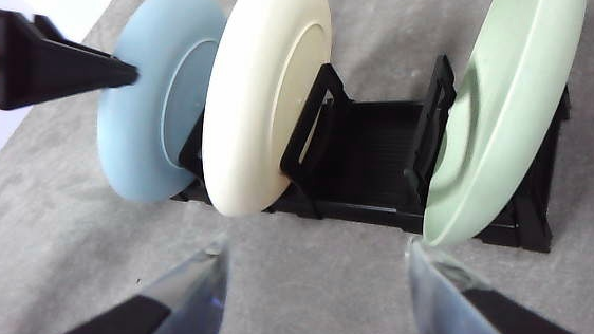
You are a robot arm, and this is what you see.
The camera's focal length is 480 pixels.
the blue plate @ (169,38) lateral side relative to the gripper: left
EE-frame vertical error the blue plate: 2.4 cm up
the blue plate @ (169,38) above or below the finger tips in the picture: above
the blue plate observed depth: 38.5 cm
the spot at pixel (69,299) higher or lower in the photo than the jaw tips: lower
